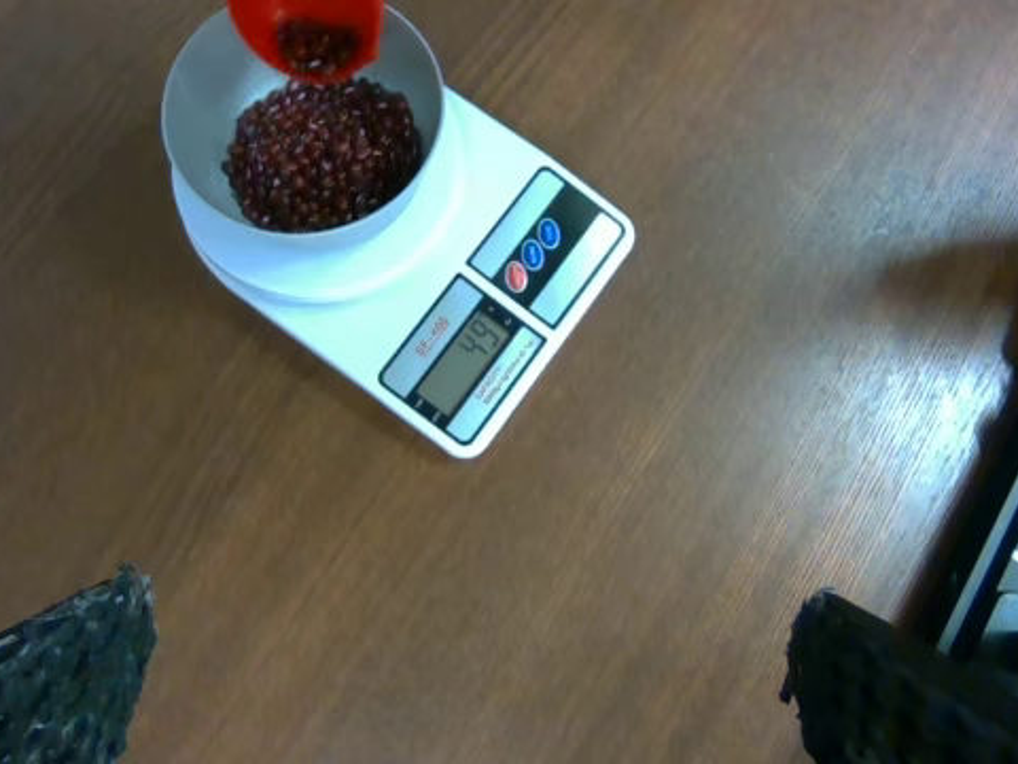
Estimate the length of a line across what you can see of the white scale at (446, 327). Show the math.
Physical size ≈ 15.3 cm
Opposite edges: (304, 345), (479, 110)
Size in the image = √((479 − 304)² + (345 − 110)²) = 293 px
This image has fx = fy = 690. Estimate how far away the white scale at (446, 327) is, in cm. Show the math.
Distance = focal length × physical size / size in the image = 690 × 15.3 / 293 = 36.0 cm
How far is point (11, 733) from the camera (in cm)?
6.8
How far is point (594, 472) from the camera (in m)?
0.349
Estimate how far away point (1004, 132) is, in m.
0.393
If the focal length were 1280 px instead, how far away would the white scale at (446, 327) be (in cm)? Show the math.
Distance = focal length × physical size / size in the image = 1280 × 15.3 / 293 = 66.8 cm
